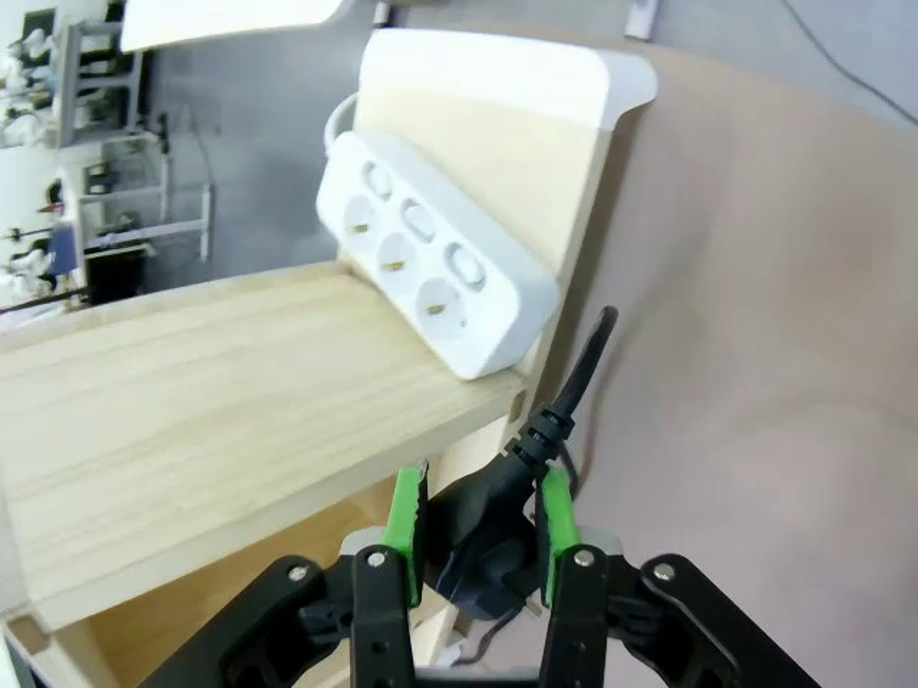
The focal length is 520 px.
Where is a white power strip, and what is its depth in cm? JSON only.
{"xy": [474, 293], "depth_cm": 26.7}
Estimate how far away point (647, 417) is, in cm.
31.7
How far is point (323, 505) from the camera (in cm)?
20.2
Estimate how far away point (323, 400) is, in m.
0.25
